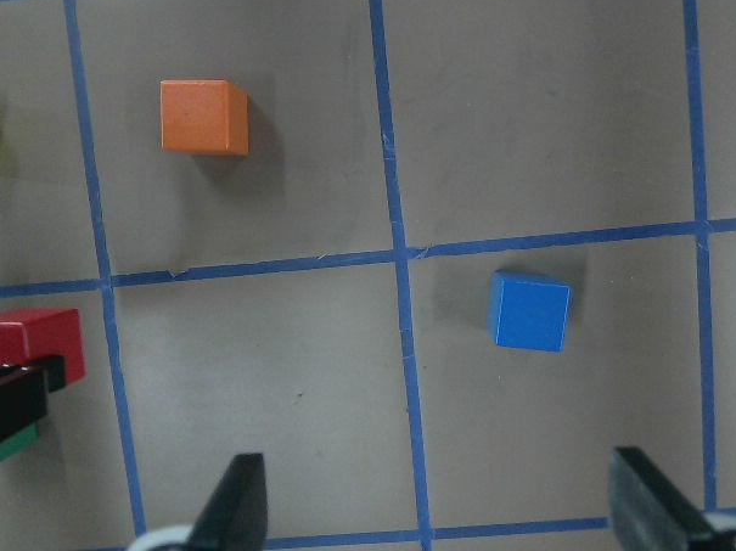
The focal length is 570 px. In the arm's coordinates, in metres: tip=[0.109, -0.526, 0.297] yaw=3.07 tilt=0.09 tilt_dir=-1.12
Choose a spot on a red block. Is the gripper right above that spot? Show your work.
Red block: at (33, 335)
Going straight down, the gripper lands at: (425, 318)
Offset right in the picture ≈ -0.235 m
Offset up in the picture ≈ 0.011 m, ignoring height (the point only appears below the landing spot because of the viewpoint)
Picture right, in the arm's axes = (cos(yaw), sin(yaw)) = (cos(3.07), sin(3.07)) = (-0.997, 0.072)
Picture up, in the arm's axes = (-sin(yaw), cos(yaw)) = (-0.072, -0.997)
Move = offset right * picture right + offset up * picture up = -0.235 * (-0.997, 0.072) + 0.011 * (-0.072, -0.997) = (0.234, -0.028) m
Target = tip + move = (0.109, -0.526) + (0.234, -0.028) = (0.343, -0.554) m
Distance to move = sqrt(0.234^2 + (-0.028)^2) = 0.236 m
Lined up (within 0.02 m)? 0.236 >= 0.02, so no
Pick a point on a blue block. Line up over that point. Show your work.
Blue block: at (528, 304)
Going straight down, the gripper lands at: (425, 318)
Offset right in the picture ≈ 0.074 m
Offset up in the picture ≈ 0.016 m
Picture right, in the arm's axes = (cos(yaw), sin(yaw)) = (cos(3.07), sin(3.07)) = (-0.997, 0.072)
Picture up, in the arm's axes = (-sin(yaw), cos(yaw)) = (-0.072, -0.997)
Move = offset right * picture right + offset up * picture up = 0.074 * (-0.997, 0.072) + 0.016 * (-0.072, -0.997) = (-0.075, -0.011) m
Target = tip + move = (0.109, -0.526) + (-0.075, -0.011) = (0.034, -0.537) m
Distance to move = sqrt((-0.075)^2 + (-0.011)^2) = 0.076 m
Lined up already (within 0.02 m)? 0.076 >= 0.02, so no
